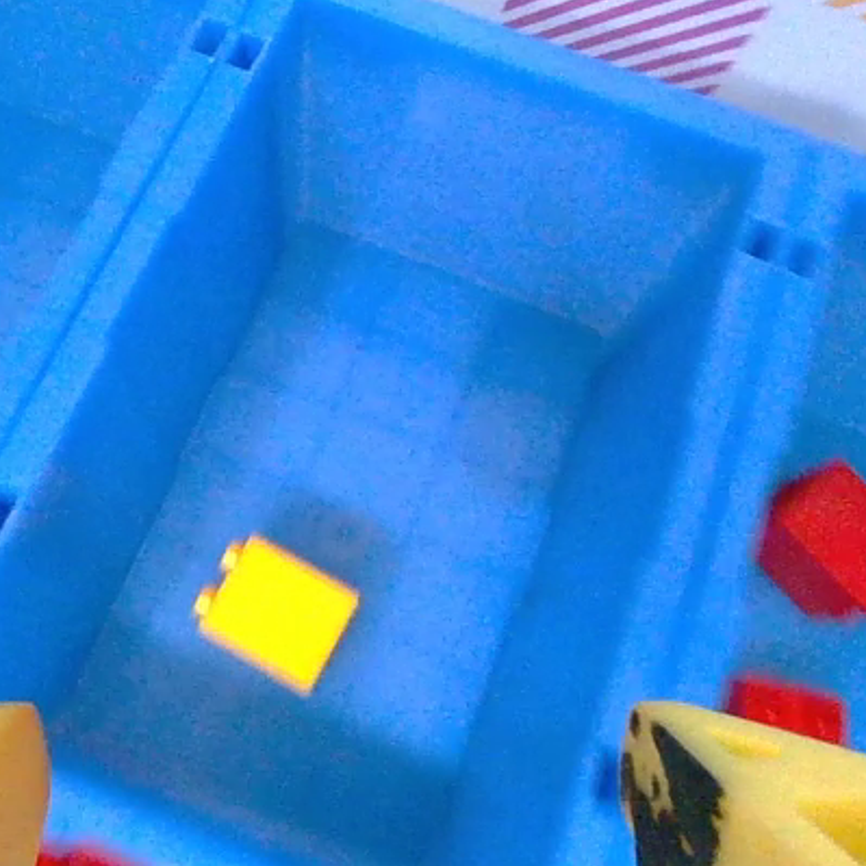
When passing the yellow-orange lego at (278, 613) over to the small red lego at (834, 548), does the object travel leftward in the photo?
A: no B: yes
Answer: A
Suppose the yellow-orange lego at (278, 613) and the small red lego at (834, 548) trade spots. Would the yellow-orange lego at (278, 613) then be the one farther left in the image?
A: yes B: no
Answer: B
